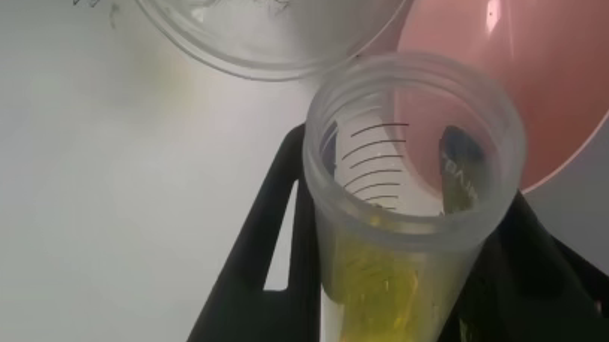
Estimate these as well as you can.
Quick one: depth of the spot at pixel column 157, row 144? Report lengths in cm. approx. 23.6 centimeters
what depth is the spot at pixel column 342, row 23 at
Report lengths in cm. approx. 24.3 centimeters
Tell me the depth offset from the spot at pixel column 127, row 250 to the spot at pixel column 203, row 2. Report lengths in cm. approx. -4.4 centimeters
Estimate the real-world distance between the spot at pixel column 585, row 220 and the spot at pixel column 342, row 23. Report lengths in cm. approx. 52.7 centimeters
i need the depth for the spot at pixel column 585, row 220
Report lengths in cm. approx. 61.0 centimeters
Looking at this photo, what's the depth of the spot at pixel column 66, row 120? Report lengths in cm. approx. 21.5 centimeters
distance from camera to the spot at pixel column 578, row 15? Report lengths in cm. approx. 24.2 centimeters
